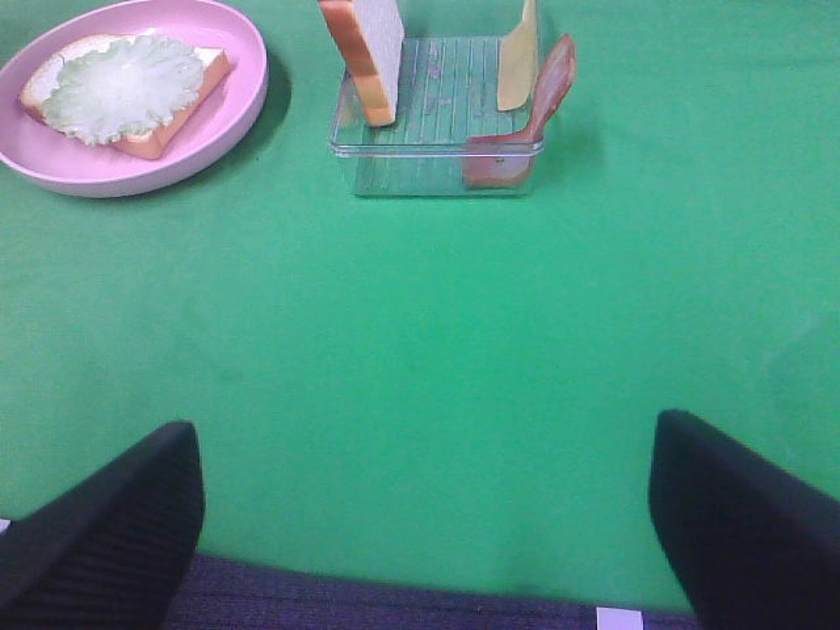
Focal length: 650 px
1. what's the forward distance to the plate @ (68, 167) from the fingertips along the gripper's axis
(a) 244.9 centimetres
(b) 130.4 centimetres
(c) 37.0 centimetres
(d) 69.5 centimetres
c
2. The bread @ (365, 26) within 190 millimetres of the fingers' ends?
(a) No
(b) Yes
a
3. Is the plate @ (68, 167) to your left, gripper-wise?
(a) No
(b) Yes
b
